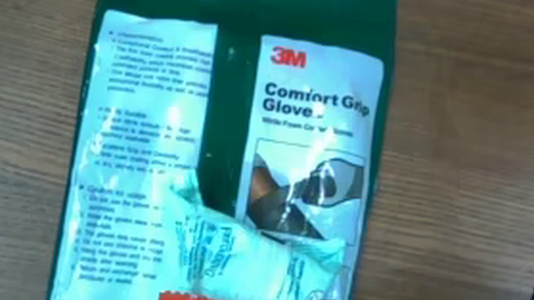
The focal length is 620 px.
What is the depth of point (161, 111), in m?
0.265
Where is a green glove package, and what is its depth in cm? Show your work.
Location: (242, 54)
Opposite edges: (71, 170), (362, 219)
Apparent span = sqrt((362 - 71)^2 + (219 - 170)^2) = 295 px
True span: about 12.5 cm
Depth = focal length * true span / apparent span = 620 * 12.5 / 295 = 26.3 cm
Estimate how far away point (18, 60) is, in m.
0.274
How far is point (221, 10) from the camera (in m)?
0.280
